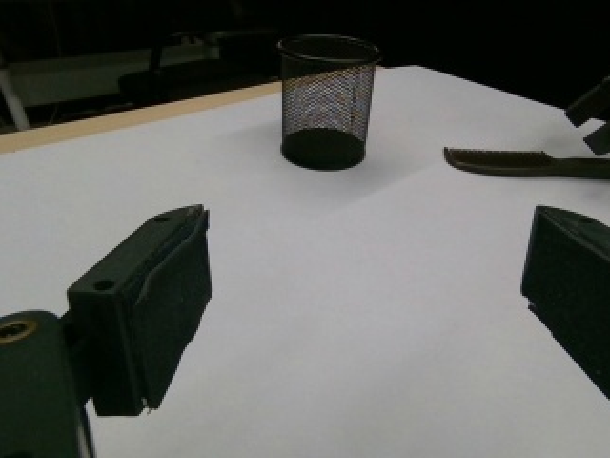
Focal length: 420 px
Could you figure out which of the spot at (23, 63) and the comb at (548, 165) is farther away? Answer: My answer is the spot at (23, 63).
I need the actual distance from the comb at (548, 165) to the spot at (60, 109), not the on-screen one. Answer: That's roughly 168.8 centimetres.
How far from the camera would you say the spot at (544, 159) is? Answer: Its depth is about 39.1 centimetres.
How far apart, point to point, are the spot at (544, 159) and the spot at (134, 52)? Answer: 158.6 centimetres or so.
